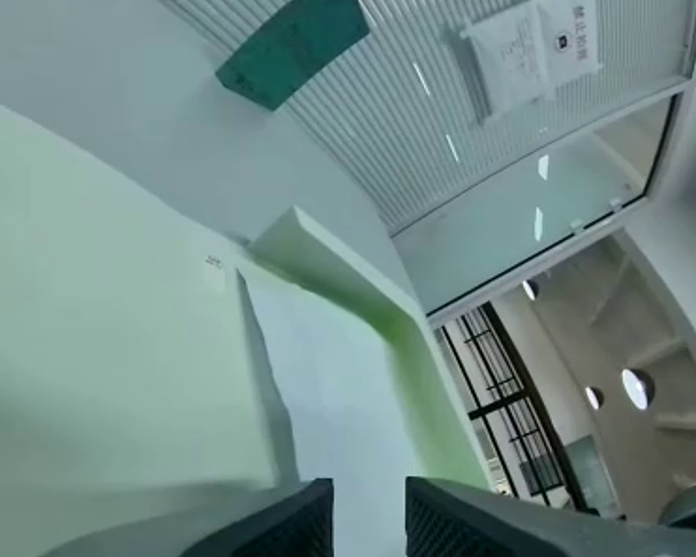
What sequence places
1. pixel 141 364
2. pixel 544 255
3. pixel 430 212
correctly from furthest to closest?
pixel 544 255 → pixel 430 212 → pixel 141 364

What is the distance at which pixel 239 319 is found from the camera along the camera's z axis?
14.3 centimetres

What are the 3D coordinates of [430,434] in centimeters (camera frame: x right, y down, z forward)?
(7.7, 14.5, 23.0)

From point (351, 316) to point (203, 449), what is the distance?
17.9cm

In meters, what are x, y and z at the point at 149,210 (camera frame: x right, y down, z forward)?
(-0.101, -0.038, 0.134)

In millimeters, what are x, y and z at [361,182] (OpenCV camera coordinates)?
(38, -301, 894)

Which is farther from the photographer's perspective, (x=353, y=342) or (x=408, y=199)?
(x=408, y=199)

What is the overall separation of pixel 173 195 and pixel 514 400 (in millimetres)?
1881

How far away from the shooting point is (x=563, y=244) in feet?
4.831

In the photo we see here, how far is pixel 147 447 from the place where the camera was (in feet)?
0.241

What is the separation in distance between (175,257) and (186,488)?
0.338 feet

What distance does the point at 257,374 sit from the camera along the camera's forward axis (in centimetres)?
13.1

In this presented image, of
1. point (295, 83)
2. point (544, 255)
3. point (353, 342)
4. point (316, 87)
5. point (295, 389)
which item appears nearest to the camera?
point (295, 389)

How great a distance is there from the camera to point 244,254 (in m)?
0.180

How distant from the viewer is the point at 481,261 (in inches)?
62.60

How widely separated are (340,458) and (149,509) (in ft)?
0.339

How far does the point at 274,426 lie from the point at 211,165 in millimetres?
207

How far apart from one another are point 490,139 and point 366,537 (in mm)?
1048

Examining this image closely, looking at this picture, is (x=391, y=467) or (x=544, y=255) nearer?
(x=391, y=467)

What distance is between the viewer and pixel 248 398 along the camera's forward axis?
118 millimetres

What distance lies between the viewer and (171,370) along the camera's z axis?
9.8 cm

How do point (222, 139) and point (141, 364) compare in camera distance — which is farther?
point (222, 139)

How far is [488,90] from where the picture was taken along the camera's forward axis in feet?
2.321
